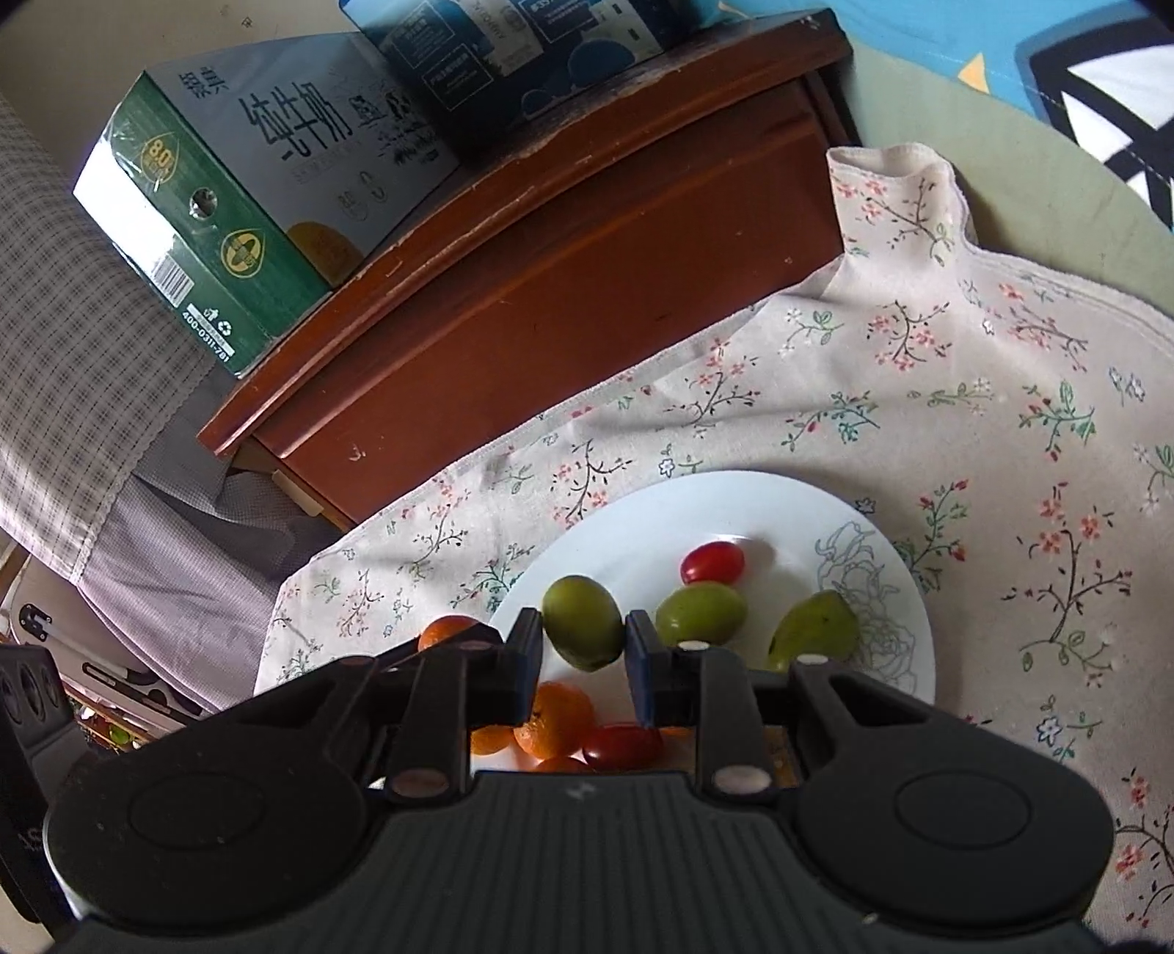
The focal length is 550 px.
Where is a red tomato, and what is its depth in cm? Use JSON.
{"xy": [719, 561], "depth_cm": 21.1}
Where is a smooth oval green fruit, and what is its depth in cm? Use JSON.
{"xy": [580, 614], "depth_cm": 13.6}
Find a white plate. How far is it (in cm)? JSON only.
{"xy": [805, 541], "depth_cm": 20.5}
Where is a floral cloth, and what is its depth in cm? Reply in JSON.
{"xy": [963, 392], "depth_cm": 20.4}
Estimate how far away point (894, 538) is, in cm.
19.0
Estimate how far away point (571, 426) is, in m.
0.344
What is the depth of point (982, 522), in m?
0.171
